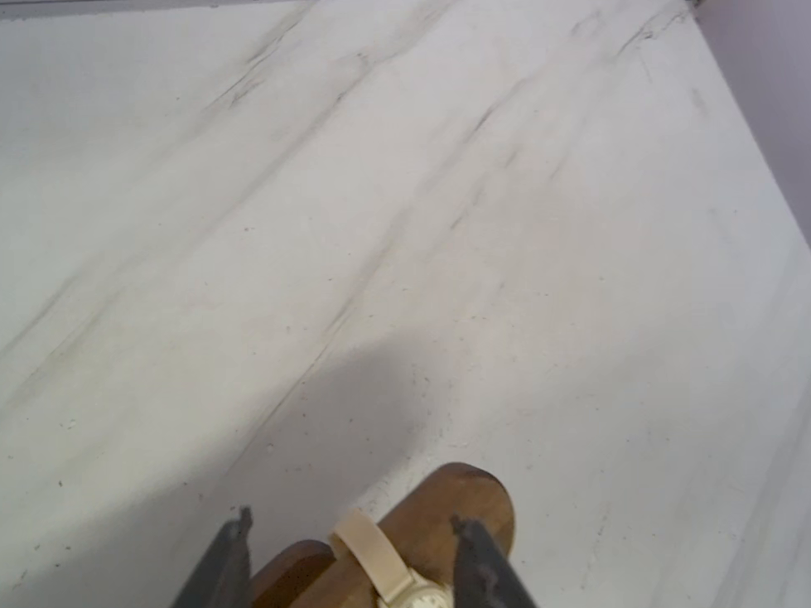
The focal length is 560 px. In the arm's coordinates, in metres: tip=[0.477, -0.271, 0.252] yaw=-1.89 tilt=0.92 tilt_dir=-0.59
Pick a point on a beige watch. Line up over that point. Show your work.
Beige watch: at (414, 603)
Going straight down, the gripper lands at: (217, 514)
Offset right in the picture ~ 0.070 m
Offset up in the picture ~ -0.030 m
Picture right, in the arm's axes = (cos(yaw), sin(yaw)) = (cos(-1.89), sin(-1.89)) = (-0.314, -0.949)
Picture up, in the arm's axes = (-sin(yaw), cos(yaw)) = (0.949, -0.314)
Move = offset right * picture right + offset up * picture up = 0.070 * (-0.314, -0.949) + (-0.030) * (0.949, -0.314) = (-0.050, -0.057) m
Target = tip + move = (0.477, -0.271) + (-0.050, -0.057) = (0.427, -0.328) m
Length of the move = sqrt((-0.050)**2 + (-0.057)**2) = 0.076 m
Lined up already (within 0.02 m)? 0.076 >= 0.02, so no
